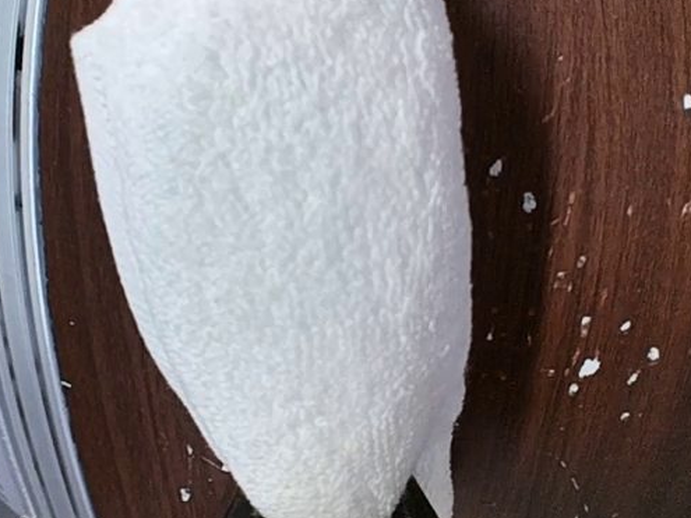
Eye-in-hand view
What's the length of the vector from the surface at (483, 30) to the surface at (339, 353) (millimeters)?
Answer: 72
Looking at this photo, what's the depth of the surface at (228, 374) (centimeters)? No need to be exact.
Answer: 6
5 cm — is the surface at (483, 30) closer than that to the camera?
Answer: no
